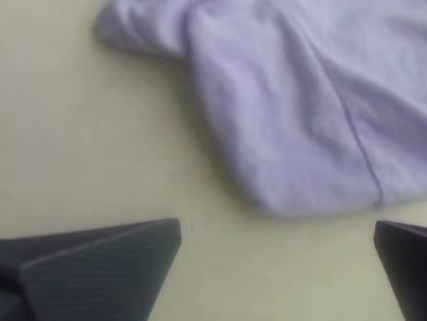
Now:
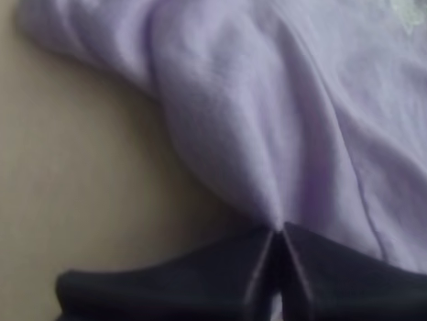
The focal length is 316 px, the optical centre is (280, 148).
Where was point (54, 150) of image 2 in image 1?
[142, 116]
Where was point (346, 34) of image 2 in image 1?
[332, 4]
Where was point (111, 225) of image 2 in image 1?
[182, 155]
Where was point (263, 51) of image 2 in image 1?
[265, 32]
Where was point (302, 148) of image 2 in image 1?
[300, 90]
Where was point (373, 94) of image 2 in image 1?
[357, 45]
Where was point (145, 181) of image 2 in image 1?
[201, 125]
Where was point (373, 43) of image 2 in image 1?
[356, 6]
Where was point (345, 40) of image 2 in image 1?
[331, 9]
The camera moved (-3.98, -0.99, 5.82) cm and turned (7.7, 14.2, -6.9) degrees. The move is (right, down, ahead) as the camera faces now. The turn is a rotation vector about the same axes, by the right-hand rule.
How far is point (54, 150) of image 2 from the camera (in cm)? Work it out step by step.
Match in image 1: (142, 116)
Lens distortion: too large to triangulate
Depth by eye ≈ 9.2 cm
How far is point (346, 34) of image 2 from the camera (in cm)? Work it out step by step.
Match in image 1: (332, 4)
Lens distortion: too large to triangulate
Depth by eye ≈ 15.2 cm
